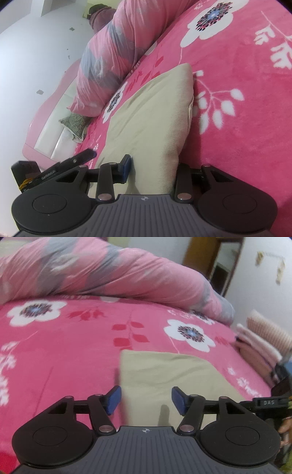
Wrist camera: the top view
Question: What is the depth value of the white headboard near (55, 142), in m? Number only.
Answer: 1.019

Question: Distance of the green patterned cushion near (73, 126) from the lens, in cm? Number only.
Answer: 98.6

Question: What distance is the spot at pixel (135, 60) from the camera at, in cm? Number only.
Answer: 66.0

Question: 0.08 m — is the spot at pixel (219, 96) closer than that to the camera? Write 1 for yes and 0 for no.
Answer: 0

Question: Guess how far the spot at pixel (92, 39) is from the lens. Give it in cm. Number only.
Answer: 60.8

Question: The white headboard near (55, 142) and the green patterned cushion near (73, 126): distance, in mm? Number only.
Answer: 271

